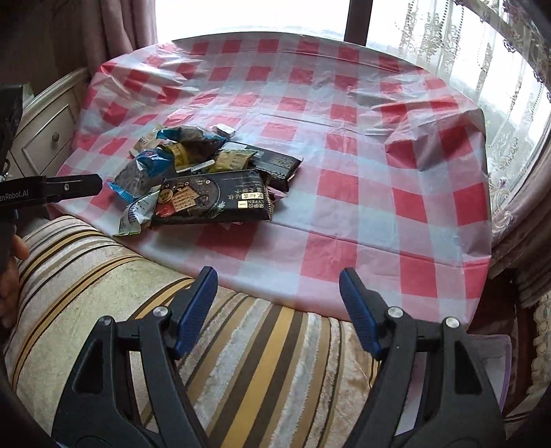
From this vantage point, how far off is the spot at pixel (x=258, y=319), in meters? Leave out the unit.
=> 0.135
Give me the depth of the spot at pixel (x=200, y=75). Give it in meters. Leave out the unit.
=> 0.477
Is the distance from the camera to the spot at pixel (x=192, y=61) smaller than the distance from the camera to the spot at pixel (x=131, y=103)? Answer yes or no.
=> no
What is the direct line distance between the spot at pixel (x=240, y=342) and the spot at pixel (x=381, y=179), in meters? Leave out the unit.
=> 0.287
